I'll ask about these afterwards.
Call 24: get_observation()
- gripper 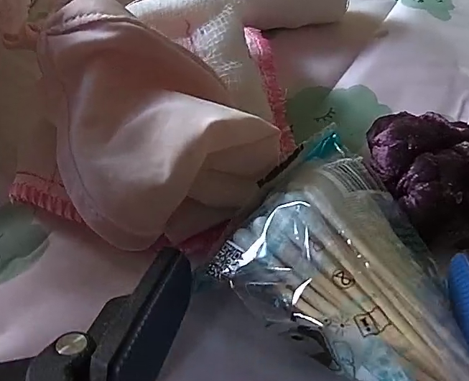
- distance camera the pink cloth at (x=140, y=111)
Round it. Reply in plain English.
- Around 0.13 metres.
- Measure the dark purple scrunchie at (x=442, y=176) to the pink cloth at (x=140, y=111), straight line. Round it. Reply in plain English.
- I'd say 0.09 metres.
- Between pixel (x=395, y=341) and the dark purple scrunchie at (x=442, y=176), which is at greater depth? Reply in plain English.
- My answer is the dark purple scrunchie at (x=442, y=176).
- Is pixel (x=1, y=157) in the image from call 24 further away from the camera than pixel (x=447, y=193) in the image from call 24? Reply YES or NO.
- YES
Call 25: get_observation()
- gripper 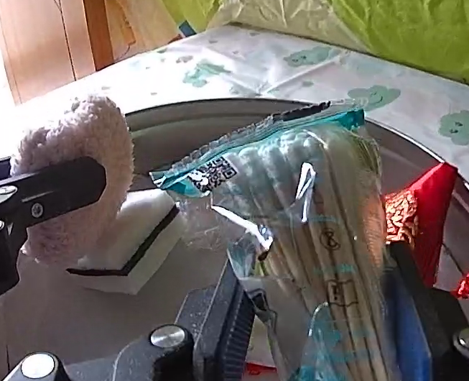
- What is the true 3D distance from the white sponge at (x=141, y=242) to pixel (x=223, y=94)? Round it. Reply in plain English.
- Around 0.26 metres.
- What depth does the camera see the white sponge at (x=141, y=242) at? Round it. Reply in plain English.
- The white sponge at (x=141, y=242) sits about 0.21 metres away.
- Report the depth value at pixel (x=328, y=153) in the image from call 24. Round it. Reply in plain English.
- 0.12 metres, roughly.
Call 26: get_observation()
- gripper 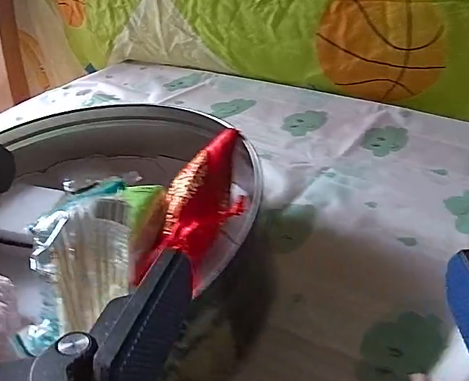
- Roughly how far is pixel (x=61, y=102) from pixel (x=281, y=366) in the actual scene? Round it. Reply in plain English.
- Just about 0.49 metres.
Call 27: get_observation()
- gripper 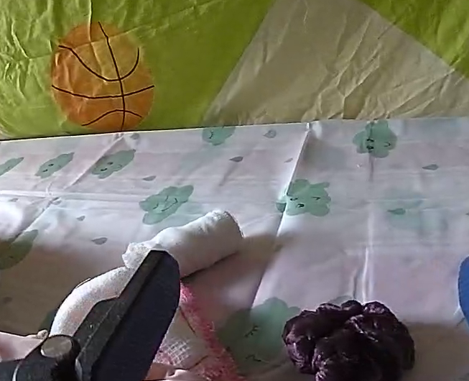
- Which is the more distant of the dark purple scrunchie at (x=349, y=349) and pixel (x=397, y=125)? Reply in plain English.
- Pixel (x=397, y=125) is farther.
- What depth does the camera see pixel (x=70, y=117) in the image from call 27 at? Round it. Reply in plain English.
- About 0.55 metres from the camera.
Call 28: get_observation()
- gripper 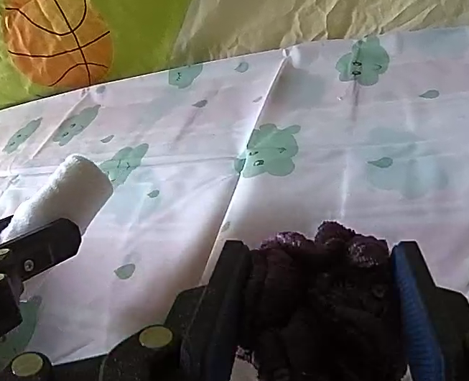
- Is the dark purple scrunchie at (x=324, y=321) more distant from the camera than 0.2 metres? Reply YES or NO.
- NO
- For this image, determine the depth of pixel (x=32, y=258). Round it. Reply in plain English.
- About 0.18 metres from the camera.
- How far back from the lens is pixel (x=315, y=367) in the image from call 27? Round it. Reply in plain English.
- The depth is 0.18 metres.
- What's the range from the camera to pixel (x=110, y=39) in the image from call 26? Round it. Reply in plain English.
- Close to 0.67 metres.
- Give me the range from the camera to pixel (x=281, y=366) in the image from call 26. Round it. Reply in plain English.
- 0.22 metres.
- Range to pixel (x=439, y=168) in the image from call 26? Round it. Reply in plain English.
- About 0.36 metres.
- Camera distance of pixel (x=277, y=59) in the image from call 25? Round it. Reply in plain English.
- Estimated at 0.50 metres.
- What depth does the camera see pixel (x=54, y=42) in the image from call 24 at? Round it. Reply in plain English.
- Somewhere near 0.13 metres.
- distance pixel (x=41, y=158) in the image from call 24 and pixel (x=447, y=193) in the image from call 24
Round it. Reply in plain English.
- Roughly 0.14 metres in a straight line.
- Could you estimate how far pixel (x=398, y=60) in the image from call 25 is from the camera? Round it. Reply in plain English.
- Its depth is about 0.44 metres.
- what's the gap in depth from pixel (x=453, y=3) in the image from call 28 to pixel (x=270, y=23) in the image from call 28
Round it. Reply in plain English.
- Roughly 0.07 metres.
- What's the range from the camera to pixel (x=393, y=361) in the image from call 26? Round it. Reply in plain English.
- 0.21 metres from the camera.
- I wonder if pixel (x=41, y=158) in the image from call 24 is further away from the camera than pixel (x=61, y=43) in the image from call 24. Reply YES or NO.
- YES
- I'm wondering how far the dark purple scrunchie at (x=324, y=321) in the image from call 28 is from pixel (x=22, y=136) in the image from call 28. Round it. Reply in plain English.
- About 0.45 metres, straight-line.
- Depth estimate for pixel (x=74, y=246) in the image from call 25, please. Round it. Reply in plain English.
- 0.18 metres or so.
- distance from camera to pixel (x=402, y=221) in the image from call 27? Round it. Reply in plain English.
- Pixel (x=402, y=221) in the image from call 27 sits about 0.29 metres away.
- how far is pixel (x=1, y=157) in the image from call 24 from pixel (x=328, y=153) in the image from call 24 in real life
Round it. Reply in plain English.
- I get 0.14 metres.
